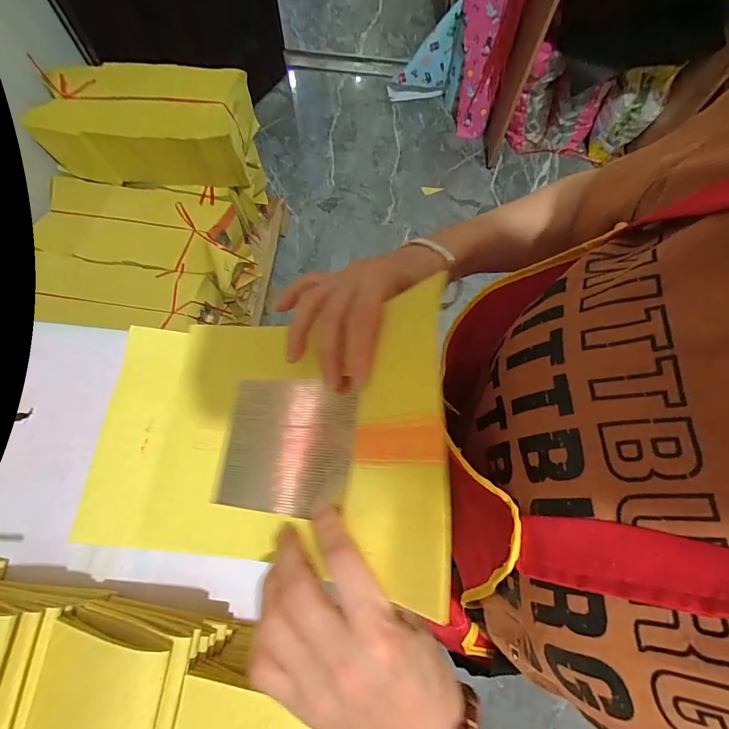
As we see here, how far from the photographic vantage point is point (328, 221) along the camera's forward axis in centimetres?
161.0

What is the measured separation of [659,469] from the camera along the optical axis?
0.145 metres

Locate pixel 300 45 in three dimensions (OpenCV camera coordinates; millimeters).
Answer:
(-320, -1601, 2005)

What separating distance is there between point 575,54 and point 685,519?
1735 mm

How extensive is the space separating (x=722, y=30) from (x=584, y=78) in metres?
0.374

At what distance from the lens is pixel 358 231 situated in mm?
1606

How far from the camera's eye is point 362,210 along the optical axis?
163.7 cm

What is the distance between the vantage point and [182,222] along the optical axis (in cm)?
105.9

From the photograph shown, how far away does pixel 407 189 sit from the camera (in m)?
1.690

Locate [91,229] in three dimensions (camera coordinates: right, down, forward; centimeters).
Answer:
(-72.8, -36.1, 106.5)

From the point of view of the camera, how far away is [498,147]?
1.766 meters

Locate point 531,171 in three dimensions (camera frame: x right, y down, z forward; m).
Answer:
(0.727, -0.839, 1.734)

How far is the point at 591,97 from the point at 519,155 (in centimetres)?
32.1

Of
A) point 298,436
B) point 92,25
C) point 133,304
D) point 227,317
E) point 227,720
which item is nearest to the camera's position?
point 298,436

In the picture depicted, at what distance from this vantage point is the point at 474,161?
1.752m

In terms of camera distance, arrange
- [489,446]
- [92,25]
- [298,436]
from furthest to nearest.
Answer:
[92,25] → [298,436] → [489,446]

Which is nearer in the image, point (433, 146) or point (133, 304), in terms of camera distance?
point (133, 304)

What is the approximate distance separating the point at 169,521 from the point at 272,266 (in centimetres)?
126.9

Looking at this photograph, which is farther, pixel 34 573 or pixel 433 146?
pixel 433 146

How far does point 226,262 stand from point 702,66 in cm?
170.0

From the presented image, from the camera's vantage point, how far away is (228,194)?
42.45 inches

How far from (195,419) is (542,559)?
23.9 centimetres

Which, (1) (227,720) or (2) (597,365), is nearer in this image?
(2) (597,365)
